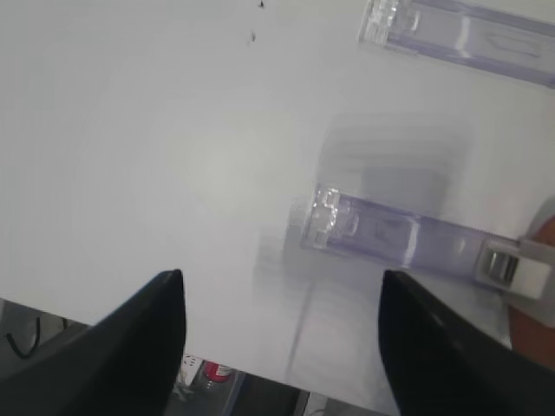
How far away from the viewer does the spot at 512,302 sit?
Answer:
23.9 centimeters
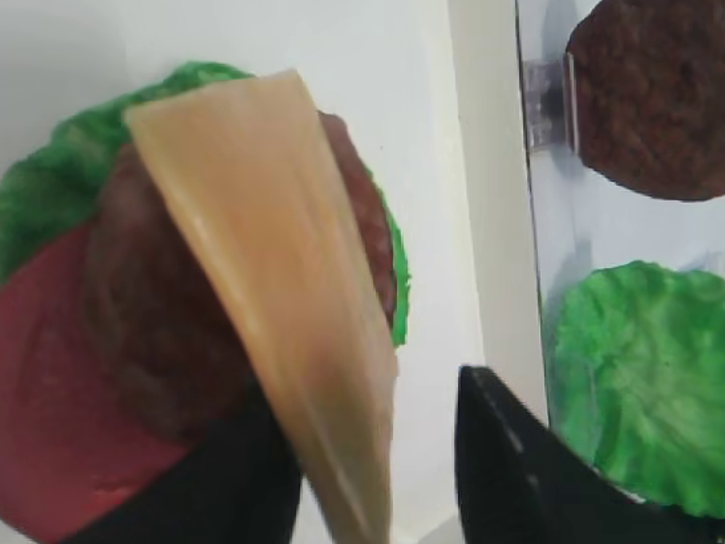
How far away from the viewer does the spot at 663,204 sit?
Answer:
34.3 centimeters
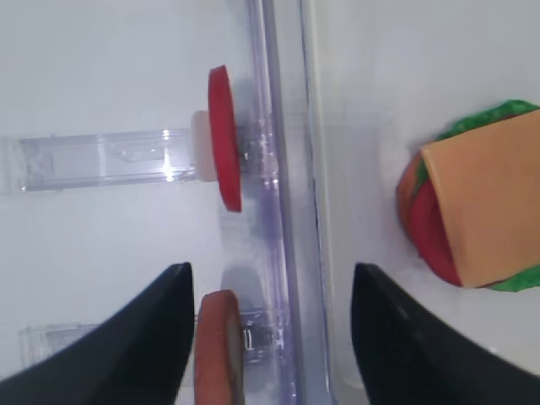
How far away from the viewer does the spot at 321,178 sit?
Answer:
27.1 centimeters
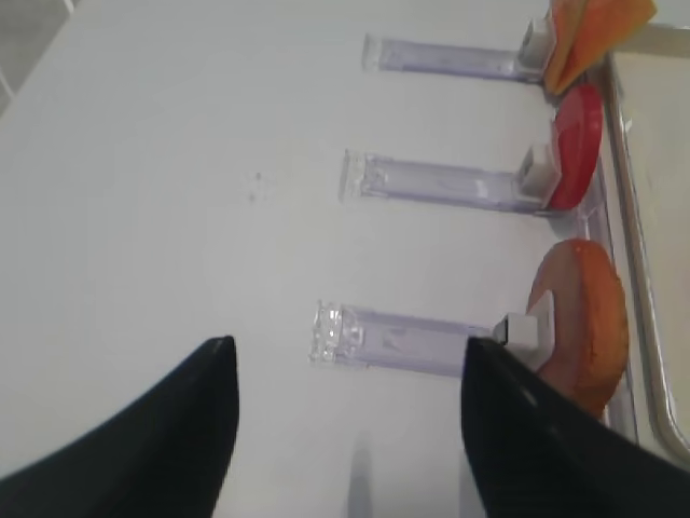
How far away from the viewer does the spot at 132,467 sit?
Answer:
6.9 centimeters
